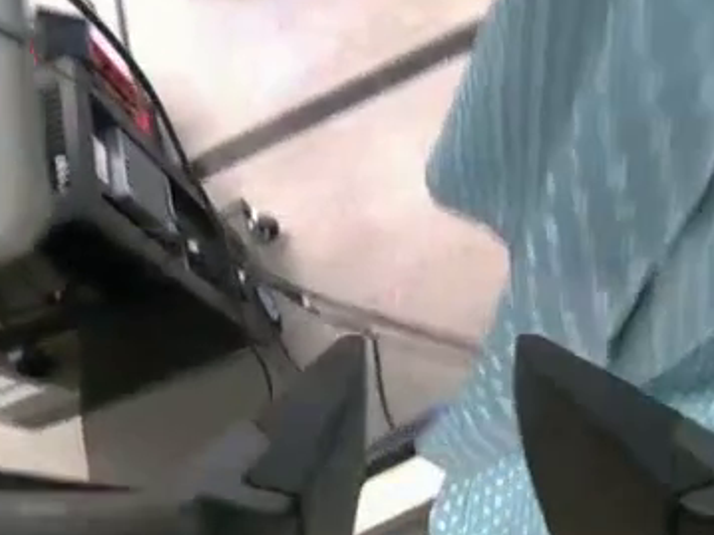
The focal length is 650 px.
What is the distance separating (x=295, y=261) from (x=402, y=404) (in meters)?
0.398

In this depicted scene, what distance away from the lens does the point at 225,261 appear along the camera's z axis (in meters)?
1.112

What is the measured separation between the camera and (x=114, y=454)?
1197mm

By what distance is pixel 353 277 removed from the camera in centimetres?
134.5

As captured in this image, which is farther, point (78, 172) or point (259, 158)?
point (259, 158)

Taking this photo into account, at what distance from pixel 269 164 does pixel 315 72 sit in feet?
0.899

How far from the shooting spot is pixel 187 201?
1.057 meters

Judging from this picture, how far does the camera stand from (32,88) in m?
0.338

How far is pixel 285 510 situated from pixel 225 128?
1625 mm

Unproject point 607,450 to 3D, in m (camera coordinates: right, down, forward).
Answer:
(0.028, 0.020, 0.070)

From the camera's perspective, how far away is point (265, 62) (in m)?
1.659

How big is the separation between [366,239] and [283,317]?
0.262 meters

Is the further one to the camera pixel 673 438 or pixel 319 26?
pixel 319 26

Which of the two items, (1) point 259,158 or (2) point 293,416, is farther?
(1) point 259,158

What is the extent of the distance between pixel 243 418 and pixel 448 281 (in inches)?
18.55

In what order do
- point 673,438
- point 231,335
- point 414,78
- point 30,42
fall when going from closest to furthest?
point 673,438 < point 30,42 < point 231,335 < point 414,78

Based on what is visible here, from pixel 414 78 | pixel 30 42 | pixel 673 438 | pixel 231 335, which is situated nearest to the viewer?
pixel 673 438

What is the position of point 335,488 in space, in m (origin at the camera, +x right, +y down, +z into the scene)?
(-0.002, 0.025, 0.073)

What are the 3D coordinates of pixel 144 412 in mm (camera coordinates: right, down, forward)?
(-392, 268, 1210)

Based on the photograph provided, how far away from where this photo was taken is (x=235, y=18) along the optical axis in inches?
68.89

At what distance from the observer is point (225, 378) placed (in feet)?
3.918

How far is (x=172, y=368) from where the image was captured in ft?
3.874

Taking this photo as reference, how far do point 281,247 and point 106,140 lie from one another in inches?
23.52
